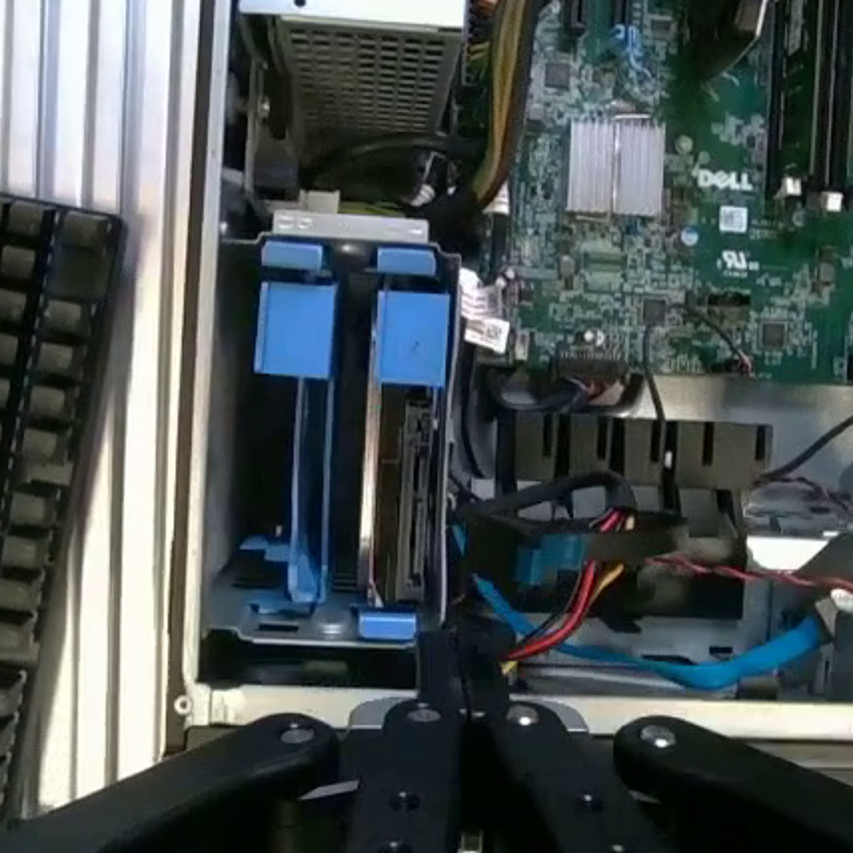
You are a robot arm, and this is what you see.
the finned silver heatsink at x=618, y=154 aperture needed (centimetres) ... 4.5
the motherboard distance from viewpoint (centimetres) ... 35.2
